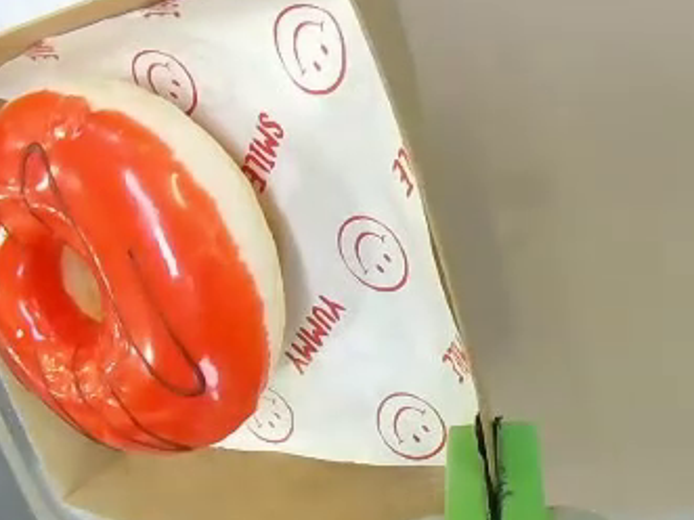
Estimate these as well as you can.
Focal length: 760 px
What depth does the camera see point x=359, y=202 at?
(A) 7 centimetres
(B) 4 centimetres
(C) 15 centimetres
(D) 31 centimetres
(C)

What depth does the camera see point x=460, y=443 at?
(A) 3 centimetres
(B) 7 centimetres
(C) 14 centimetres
(C)

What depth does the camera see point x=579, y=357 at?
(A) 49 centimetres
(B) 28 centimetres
(A)

